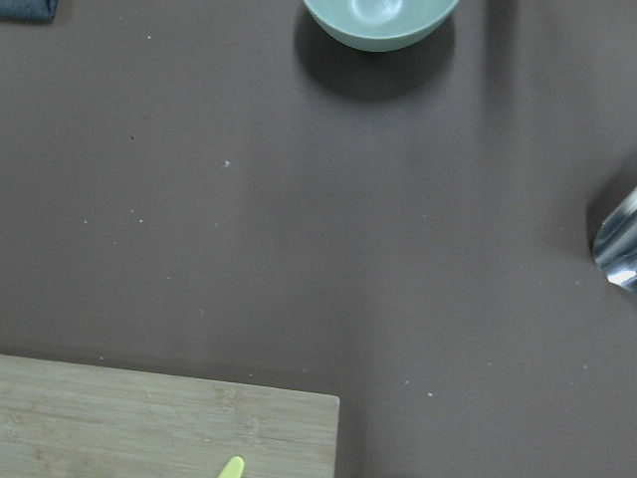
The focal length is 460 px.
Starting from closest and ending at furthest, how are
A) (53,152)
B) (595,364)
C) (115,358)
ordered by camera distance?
(595,364) → (115,358) → (53,152)

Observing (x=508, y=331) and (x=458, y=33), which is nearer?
(x=508, y=331)

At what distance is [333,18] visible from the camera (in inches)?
14.99

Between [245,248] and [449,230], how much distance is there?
167 mm

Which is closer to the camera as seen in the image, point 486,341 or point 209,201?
point 486,341

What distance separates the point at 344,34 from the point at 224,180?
152 mm

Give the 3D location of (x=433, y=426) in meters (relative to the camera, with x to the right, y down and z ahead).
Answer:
(0.087, 0.145, 0.353)

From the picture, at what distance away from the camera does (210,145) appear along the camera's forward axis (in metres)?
0.40

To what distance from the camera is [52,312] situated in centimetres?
39.5

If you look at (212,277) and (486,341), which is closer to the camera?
(486,341)

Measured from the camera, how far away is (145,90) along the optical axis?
40.9 cm

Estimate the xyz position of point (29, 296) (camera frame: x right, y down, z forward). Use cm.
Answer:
(-25.2, 5.1, 39.9)

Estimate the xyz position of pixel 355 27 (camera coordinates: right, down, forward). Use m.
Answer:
(0.030, -0.176, 0.385)

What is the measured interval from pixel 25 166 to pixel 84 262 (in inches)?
4.18

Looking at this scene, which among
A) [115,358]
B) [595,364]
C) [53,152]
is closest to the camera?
[595,364]

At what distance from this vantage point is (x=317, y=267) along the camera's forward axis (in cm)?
37.6

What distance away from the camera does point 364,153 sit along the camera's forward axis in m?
0.38

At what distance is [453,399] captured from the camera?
35.4 centimetres

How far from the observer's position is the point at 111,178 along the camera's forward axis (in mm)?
403

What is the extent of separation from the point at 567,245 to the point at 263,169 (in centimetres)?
25.1

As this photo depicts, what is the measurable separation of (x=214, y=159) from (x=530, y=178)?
261mm

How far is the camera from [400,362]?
0.36m

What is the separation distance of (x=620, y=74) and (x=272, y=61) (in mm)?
286
